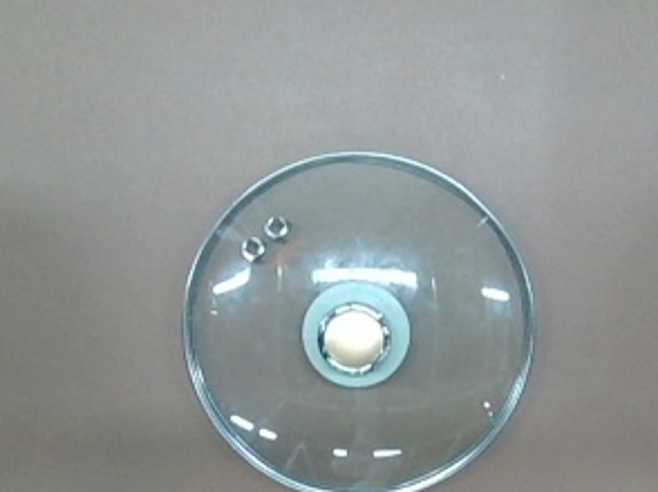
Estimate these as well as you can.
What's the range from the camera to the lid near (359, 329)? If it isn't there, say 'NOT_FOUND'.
55.9 cm
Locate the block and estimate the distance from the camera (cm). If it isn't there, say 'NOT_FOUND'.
NOT_FOUND
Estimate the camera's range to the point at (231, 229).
60.2 cm
